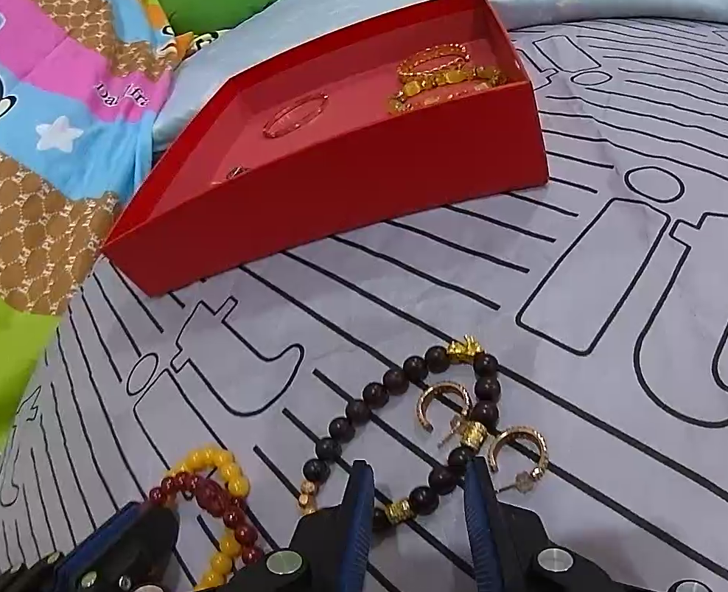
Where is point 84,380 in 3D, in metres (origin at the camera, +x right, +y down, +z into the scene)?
(-0.184, 0.047, 0.254)

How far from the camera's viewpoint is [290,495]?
142mm

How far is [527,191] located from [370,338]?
9.4cm

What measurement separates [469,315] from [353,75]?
1.002 ft

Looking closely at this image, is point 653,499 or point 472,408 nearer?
point 653,499

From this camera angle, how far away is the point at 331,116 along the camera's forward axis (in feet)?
1.087

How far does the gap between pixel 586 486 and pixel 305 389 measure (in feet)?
0.344

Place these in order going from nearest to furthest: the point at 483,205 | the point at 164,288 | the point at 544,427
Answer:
1. the point at 544,427
2. the point at 483,205
3. the point at 164,288

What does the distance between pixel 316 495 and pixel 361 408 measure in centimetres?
3.2

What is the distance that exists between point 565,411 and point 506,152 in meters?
0.107

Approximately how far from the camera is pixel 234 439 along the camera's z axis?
6.62 inches

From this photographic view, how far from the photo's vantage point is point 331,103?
351mm

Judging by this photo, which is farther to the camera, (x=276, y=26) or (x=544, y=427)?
(x=276, y=26)

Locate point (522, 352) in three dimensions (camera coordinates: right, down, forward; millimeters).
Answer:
(51, 17, 140)

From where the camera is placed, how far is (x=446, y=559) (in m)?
0.108

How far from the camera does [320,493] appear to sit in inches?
5.43

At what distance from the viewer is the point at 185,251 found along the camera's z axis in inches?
9.26

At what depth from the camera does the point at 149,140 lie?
1.539 ft

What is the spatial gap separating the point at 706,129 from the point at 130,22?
34.26 inches

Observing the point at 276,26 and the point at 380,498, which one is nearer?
the point at 380,498

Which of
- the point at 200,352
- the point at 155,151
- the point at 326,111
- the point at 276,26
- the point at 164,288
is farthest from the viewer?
the point at 276,26

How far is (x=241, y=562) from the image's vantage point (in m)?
0.132

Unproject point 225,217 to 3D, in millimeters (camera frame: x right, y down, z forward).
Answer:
(-67, -39, 214)
